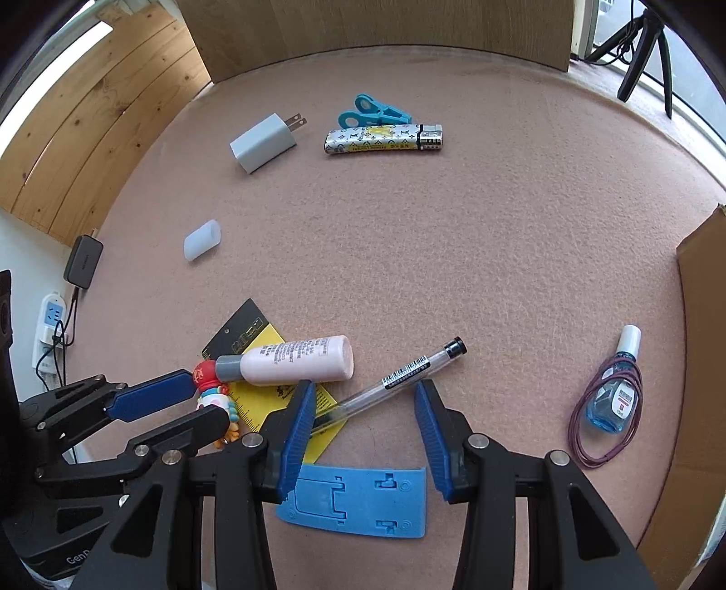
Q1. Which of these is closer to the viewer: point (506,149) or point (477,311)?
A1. point (477,311)

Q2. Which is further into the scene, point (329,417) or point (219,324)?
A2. point (219,324)

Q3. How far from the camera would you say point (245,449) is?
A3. 70 millimeters

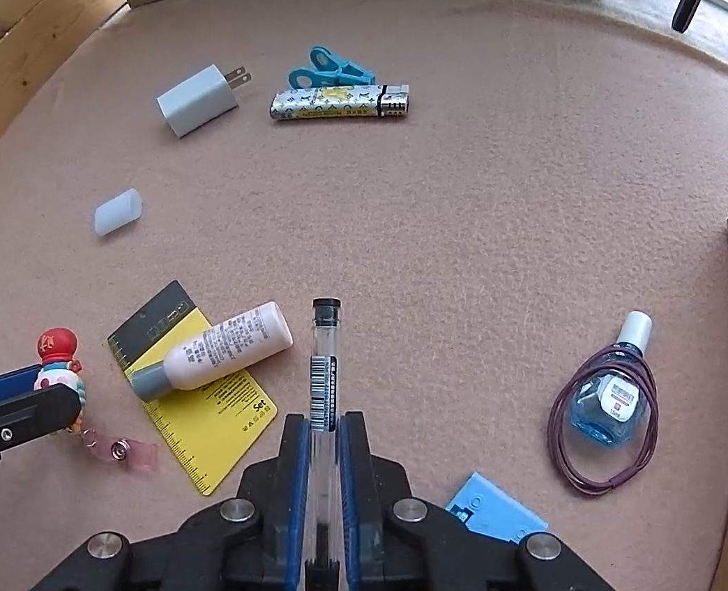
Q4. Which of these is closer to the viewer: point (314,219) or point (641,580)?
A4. point (641,580)

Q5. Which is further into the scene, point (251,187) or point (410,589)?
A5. point (251,187)

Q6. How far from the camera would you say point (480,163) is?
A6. 206 millimeters

